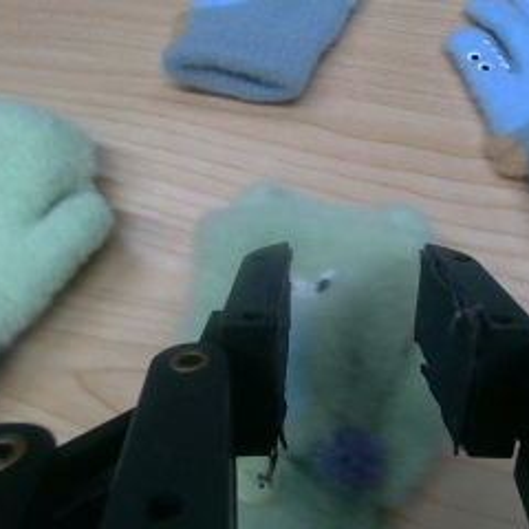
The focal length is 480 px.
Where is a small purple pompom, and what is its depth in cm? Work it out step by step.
Pixel: (349, 457)
Opposite edges: (326, 441), (379, 476)
Apparent span = √((379 − 326)² + (476 − 441)²) = 64 px
True span ≈ 1.6 cm
Depth = focal length × true span / apparent span = 480 × 1.6 / 64 = 12.0 cm
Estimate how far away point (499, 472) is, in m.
0.13
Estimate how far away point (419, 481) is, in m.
0.13
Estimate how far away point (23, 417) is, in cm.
13.6
